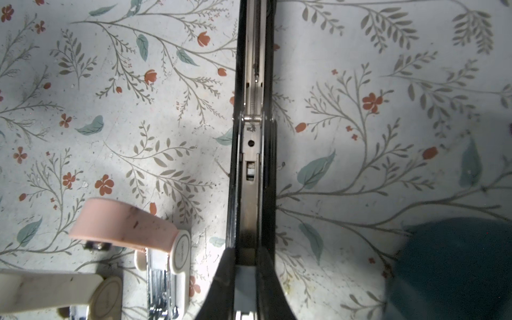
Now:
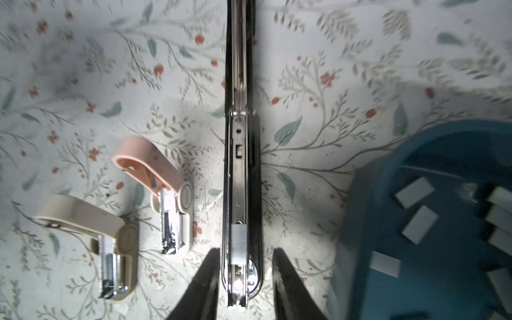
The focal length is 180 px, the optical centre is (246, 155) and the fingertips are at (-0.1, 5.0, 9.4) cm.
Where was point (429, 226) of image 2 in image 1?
out of view
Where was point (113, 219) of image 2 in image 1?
[85, 281]
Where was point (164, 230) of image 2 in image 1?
[152, 293]
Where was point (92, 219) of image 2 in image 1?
[50, 295]
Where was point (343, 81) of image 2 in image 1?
[394, 107]
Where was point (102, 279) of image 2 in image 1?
out of view
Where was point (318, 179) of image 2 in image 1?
[353, 235]
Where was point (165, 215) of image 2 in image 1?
[153, 276]
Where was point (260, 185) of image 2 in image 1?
[276, 235]
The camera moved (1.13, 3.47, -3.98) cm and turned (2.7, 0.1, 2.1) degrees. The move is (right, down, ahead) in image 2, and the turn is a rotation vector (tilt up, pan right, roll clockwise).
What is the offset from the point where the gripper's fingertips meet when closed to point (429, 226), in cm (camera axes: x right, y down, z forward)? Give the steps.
Same point in image 1: out of view, so can't triangulate
Depth: about 13.7 cm
Right of the camera: about 14.0 cm
Down from the camera: about 5.1 cm
Offset = (right, down, depth) - fingertips = (14.0, 5.1, 13.7) - (-0.1, 5.0, 9.4) = (14.1, 0.1, 4.3) cm
Would closing now pinch that exact spot? no
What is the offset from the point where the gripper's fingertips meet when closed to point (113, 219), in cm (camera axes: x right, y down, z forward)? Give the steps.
Same point in image 1: (85, 281)
Lens distortion: small
Corrected for the turn = (85, 281) rotated by (-2.7, -0.1, -2.1) degrees = (84, 300)
Parallax in y = 300 - 219 = 81 px
Pixels from centre = 300 - 155 = 145 px
Depth = (focal length * move down - pixels from centre * move ahead) / parallax = (180 * 3.47 - 145 * (-3.98)) / 81 = (624.6 - (-577.1)) / 81 = 1201.7 / 81 = 14.8 cm
Right of the camera: about -11.0 cm
Down from the camera: about 5.0 cm
Offset = (right, down, depth) - fingertips = (-11.0, 5.0, 14.8) - (-0.1, 5.0, 9.4) = (-10.9, 0.0, 5.4) cm
Would closing now pinch that exact spot? no
